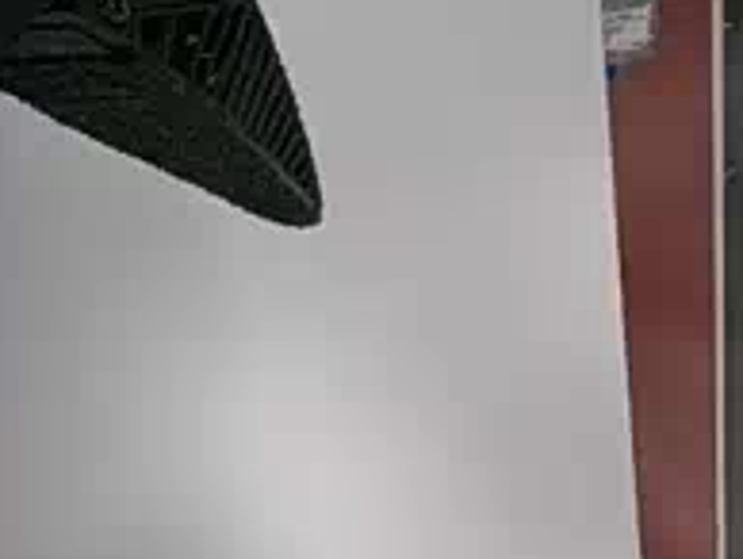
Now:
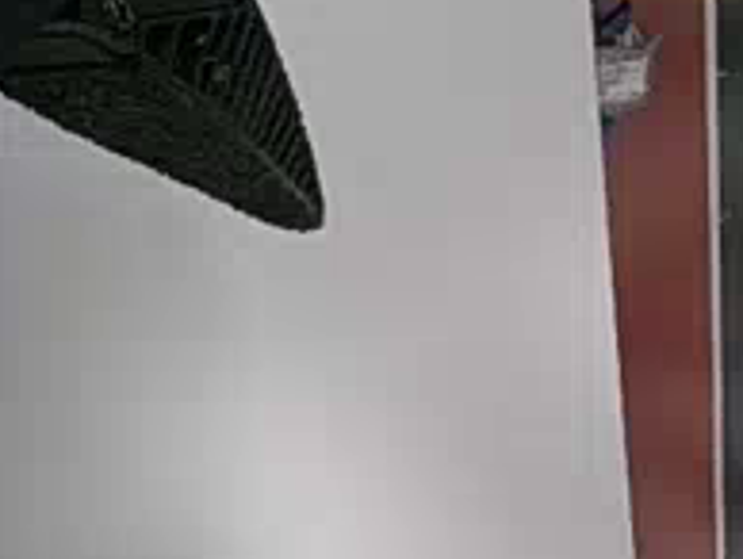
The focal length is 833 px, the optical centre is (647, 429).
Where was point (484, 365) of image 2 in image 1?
[483, 308]
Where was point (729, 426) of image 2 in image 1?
[731, 387]
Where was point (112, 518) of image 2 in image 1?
[88, 456]
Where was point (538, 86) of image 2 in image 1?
[539, 12]
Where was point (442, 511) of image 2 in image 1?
[439, 458]
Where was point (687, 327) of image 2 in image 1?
[690, 286]
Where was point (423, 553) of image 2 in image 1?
[420, 501]
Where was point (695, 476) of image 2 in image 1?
[696, 437]
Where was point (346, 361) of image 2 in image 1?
[337, 298]
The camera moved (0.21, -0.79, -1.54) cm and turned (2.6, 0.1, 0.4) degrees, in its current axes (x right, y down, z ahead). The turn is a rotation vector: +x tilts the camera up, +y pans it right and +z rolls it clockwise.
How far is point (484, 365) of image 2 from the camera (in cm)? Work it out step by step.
Match in image 1: (483, 308)
Lens distortion: small
Corrected for the turn = (483, 308) rotated by (-2.6, -0.1, -0.4) degrees = (482, 347)
Shift in y = 347 − 365 = -18 px
Pixels from centre = 347 − 429 = -82 px
Depth = (focal length × move down − pixels from centre × move ahead) / shift = (833 × (-0.79) − (-82) × (-1.54)) / (-18) = (-658.07 − 126.28) / (-18) = -784.35 / (-18) = 43.6 cm
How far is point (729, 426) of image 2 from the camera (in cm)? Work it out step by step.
Match in image 1: (731, 387)
Lens distortion: small
Corrected for the turn = (731, 387) rotated by (-2.6, -0.1, -0.4) degrees = (729, 424)
Shift in y = 424 − 426 = -2 px, too small to triangulate
Depth ≈ 371.4 cm
